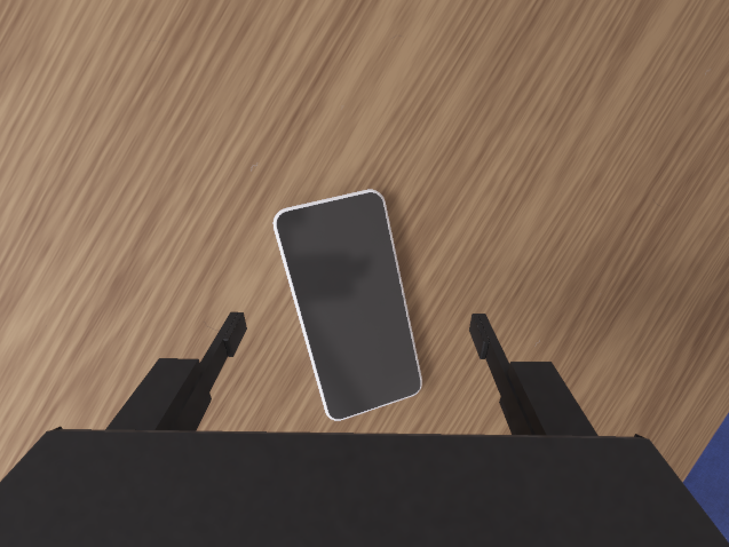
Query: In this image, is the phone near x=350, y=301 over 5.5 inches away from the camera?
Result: yes
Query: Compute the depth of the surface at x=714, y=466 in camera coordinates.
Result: 53.5 inches
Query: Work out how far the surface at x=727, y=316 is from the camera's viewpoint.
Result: 13.0 inches
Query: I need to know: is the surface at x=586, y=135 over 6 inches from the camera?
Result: yes
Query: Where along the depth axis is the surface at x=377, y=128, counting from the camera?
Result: 9.1 inches
